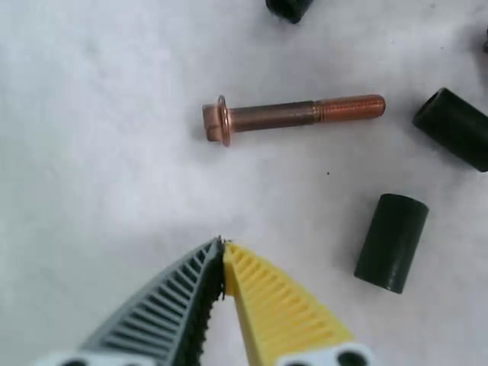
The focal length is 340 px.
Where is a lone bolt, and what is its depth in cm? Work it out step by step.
Pixel: (294, 117)
Edges: (204, 121), (359, 119)
Size in the image = sqrt((359 - 204)**2 + (121 - 119)**2) = 155 px
Actual size ~ 6.4 cm
Depth = focal length * actual size / size in the image = 340 * 6.4 / 155 = 14.0 cm
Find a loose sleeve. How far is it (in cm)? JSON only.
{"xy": [392, 242], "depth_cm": 12.5}
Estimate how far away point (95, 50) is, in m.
0.16
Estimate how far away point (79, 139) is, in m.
0.15
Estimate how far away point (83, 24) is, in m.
0.16
